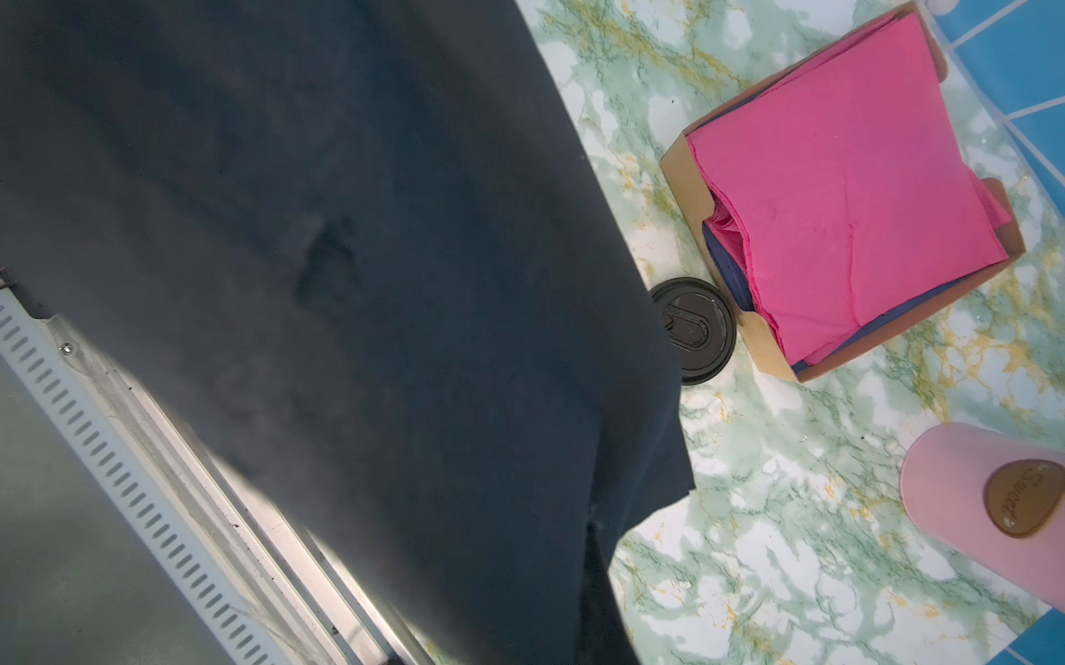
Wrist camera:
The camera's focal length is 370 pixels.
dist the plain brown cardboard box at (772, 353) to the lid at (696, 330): 6.4 cm
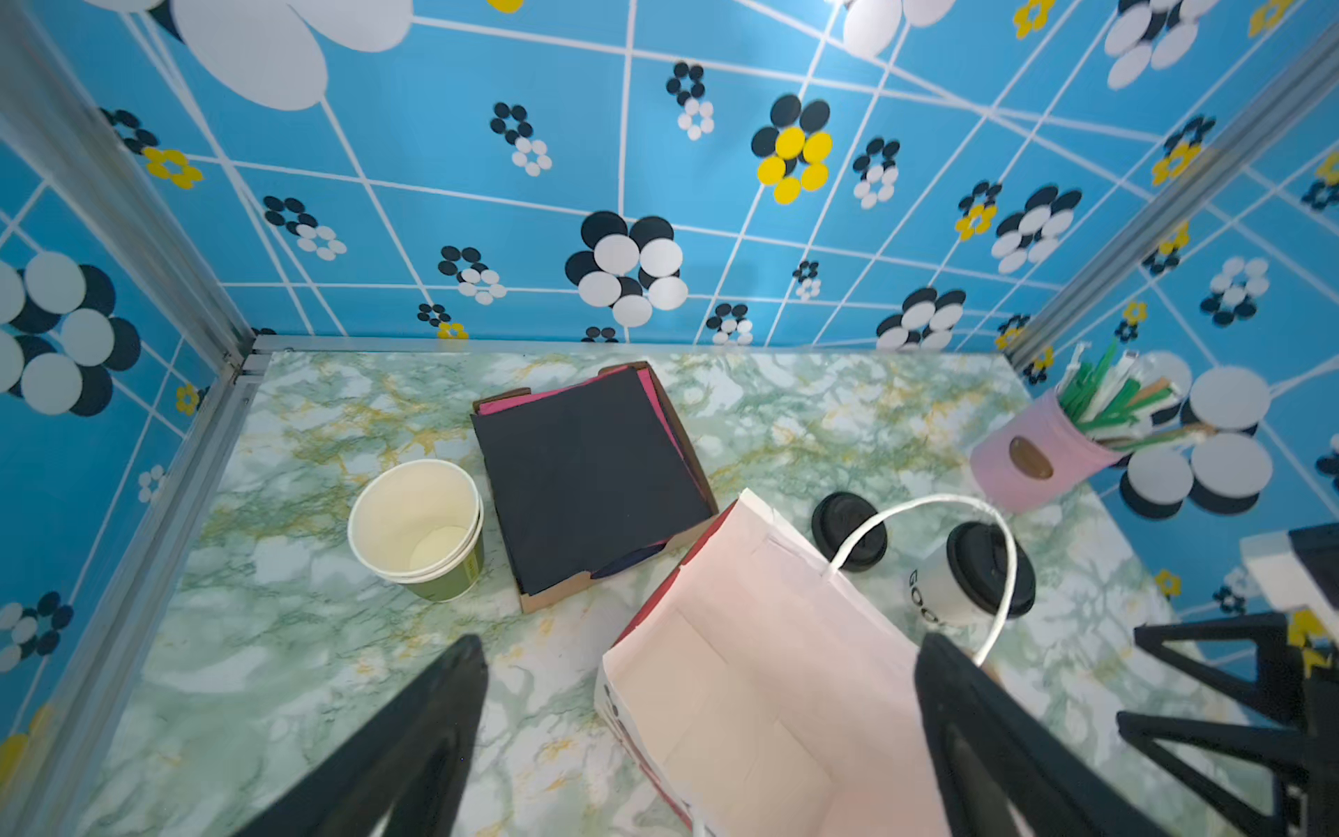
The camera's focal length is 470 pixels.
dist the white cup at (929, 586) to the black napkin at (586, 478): 38.7 cm
